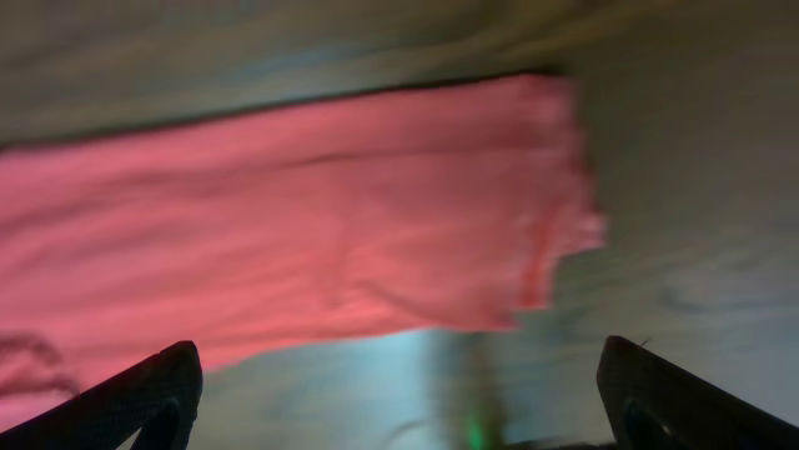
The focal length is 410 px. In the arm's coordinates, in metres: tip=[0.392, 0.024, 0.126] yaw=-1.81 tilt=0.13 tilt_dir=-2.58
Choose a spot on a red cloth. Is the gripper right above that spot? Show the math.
Red cloth: at (370, 214)
Spot straight below the gripper: (372, 159)
Gap right in the picture ≈ -0.003 m
Gap up in the picture ≈ -0.033 m
Picture right, in the arm's axes = (cos(yaw), sin(yaw)) = (cos(-1.81), sin(-1.81)) = (-0.237, -0.972)
Picture up, in the arm's axes = (-sin(yaw), cos(yaw)) = (0.972, -0.237)
Move = gap right × picture right + gap up × picture up = -0.003 × (-0.237, -0.972) + (-0.033) × (0.972, -0.237) = (-0.031, 0.011) m
Target = tip + move = (0.392, 0.024) + (-0.031, 0.011) = (0.361, 0.035) m
Distance to move = √((-0.031)² + 0.011²) = 0.033 m
Lined up (within 0.02 m)? 0.033 ≥ 0.02, so no
